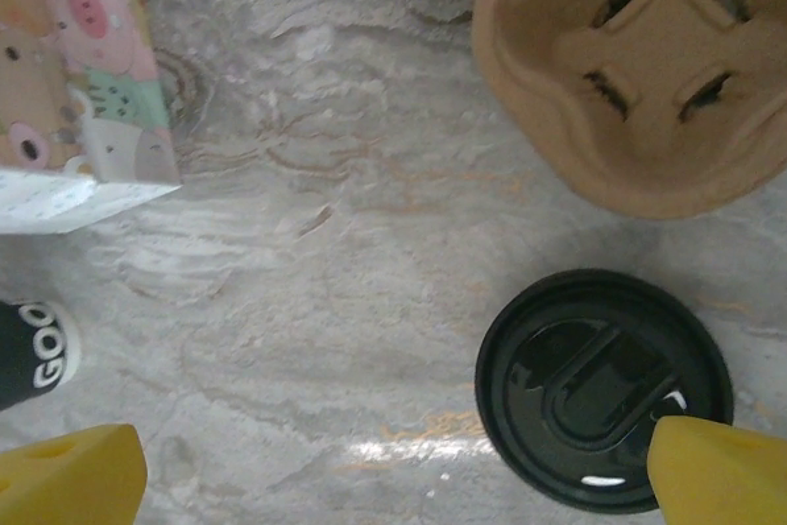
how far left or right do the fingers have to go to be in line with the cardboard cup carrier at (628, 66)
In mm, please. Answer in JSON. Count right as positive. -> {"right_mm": 85}
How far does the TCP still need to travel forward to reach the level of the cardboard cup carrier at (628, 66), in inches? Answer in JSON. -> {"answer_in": 5.0}
